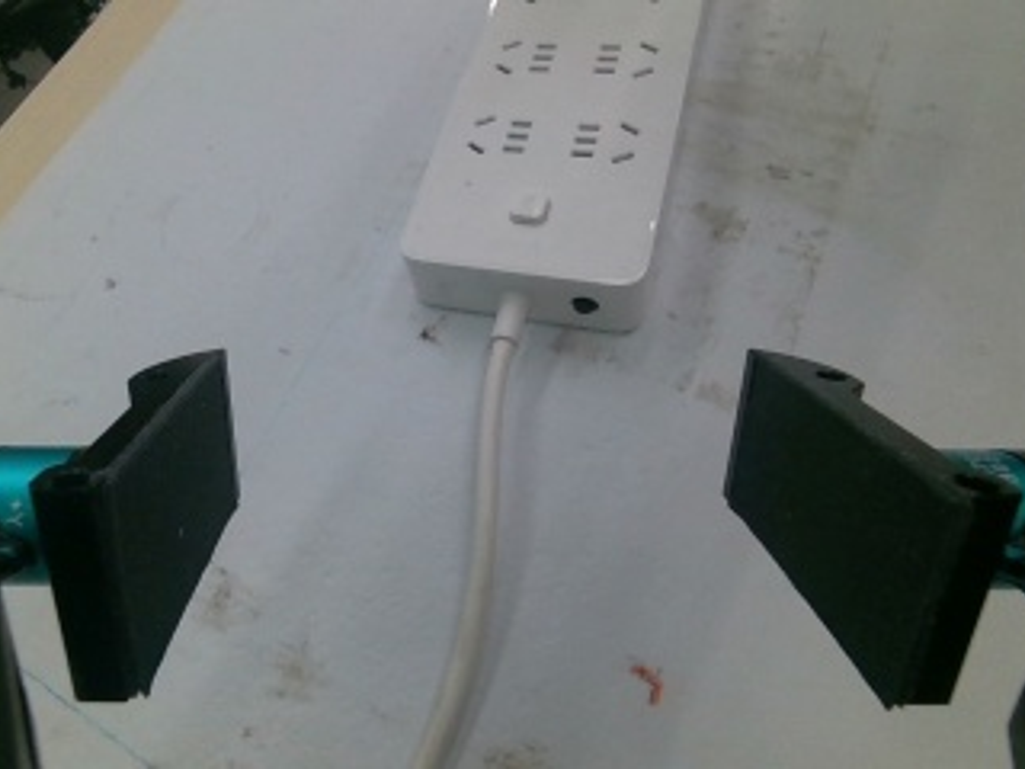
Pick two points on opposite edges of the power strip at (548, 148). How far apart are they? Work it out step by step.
Real size ≈ 8.5 cm
Opposite edges: (443, 128), (666, 172)
Size in the image = √((666 − 443)² + (172 − 128)²) = 227 px
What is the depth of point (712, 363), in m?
0.23
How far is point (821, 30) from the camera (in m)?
0.29
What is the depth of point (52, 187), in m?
0.36
